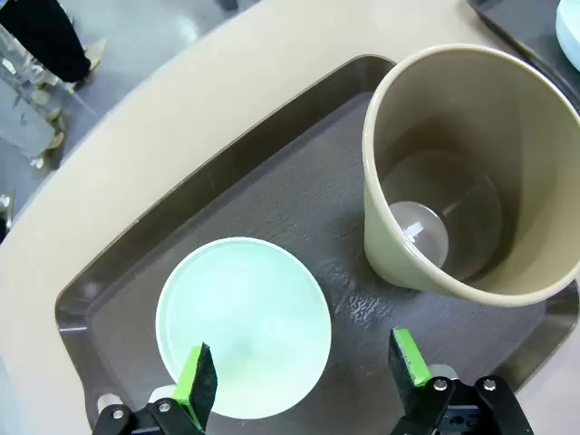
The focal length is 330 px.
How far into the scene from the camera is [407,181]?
22.2 cm

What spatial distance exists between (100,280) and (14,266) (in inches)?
4.99

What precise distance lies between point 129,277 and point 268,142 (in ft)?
0.52

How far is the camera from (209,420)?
0.22 metres

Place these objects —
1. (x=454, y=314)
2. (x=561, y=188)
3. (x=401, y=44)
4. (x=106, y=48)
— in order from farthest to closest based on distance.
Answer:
(x=106, y=48) > (x=401, y=44) > (x=454, y=314) > (x=561, y=188)

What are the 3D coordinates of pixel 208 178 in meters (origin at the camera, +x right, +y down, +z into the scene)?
(-0.060, -0.036, 0.252)

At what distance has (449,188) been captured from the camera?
212 millimetres

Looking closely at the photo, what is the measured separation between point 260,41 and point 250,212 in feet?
0.56

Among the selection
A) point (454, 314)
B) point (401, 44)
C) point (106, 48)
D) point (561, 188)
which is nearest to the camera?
point (561, 188)

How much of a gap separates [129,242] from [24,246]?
0.456 feet

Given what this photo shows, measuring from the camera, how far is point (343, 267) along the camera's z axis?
0.770 ft

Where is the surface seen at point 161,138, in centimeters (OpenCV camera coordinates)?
(-10.8, -7.6, 26.8)

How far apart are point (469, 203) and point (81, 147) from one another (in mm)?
344

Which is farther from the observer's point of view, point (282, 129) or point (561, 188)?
point (282, 129)

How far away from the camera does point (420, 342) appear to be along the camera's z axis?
0.724 ft

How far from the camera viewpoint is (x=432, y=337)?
223 mm

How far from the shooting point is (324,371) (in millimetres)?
222

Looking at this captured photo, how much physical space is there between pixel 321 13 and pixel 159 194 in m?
0.24

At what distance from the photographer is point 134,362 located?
0.23 metres

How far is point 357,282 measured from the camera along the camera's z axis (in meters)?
0.23

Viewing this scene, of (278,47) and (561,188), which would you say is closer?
(561,188)

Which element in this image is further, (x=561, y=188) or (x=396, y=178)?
(x=396, y=178)

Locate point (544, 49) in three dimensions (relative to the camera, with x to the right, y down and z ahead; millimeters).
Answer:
(303, -205, 257)
